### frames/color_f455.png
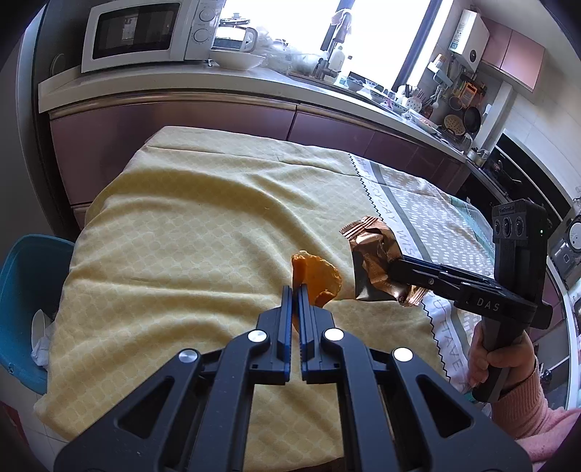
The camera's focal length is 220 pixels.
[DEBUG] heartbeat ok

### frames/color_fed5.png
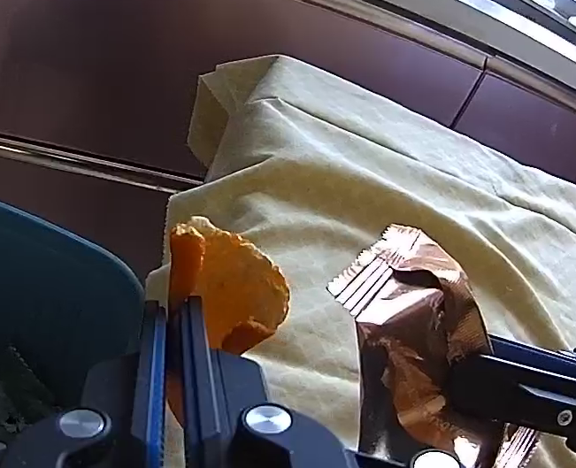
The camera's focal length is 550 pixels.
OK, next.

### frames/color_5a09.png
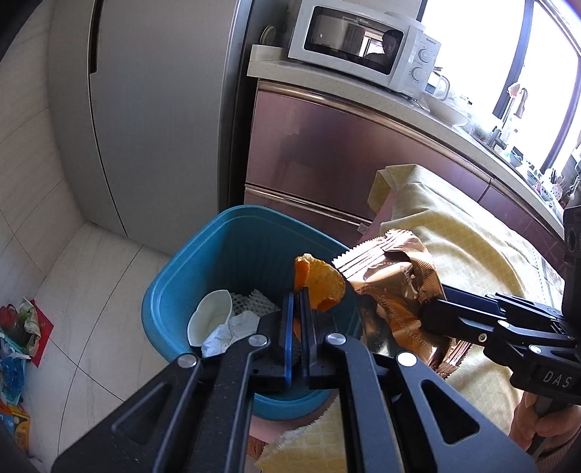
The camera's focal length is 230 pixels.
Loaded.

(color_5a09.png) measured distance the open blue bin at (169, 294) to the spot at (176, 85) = 47.4 cm
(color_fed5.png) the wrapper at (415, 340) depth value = 16.9 cm
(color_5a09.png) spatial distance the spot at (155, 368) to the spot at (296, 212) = 76.5 cm
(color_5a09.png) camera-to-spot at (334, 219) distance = 71.2 cm
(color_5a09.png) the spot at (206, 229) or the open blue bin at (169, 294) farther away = The spot at (206, 229)
